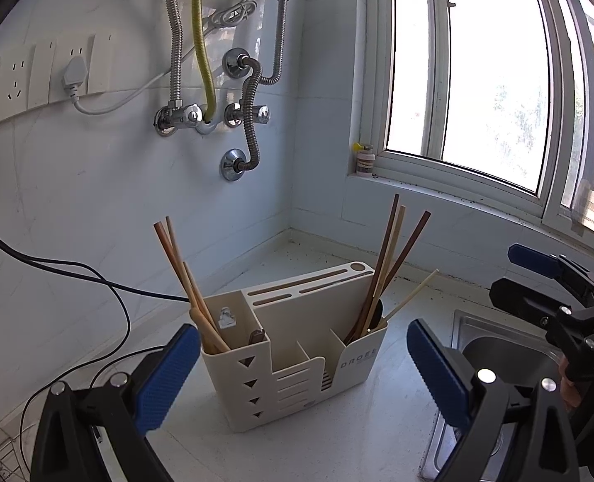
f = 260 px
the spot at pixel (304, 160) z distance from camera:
25 in
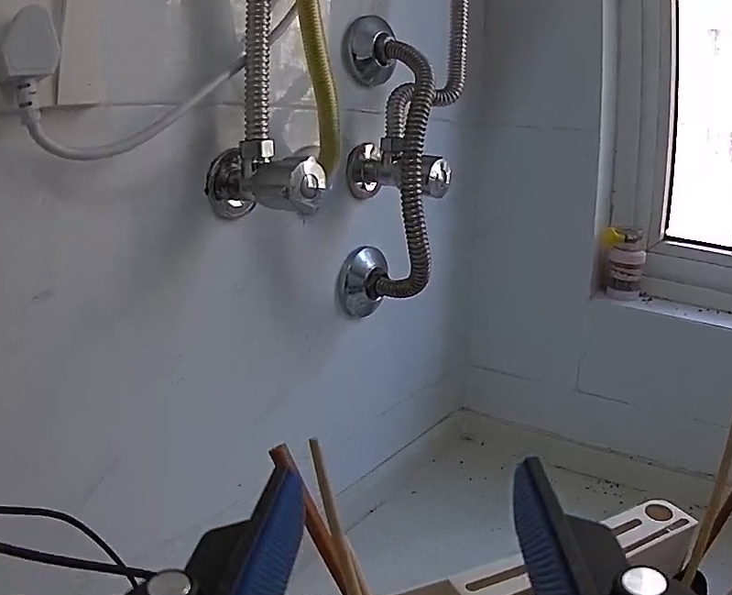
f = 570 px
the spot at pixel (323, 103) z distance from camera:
15 in
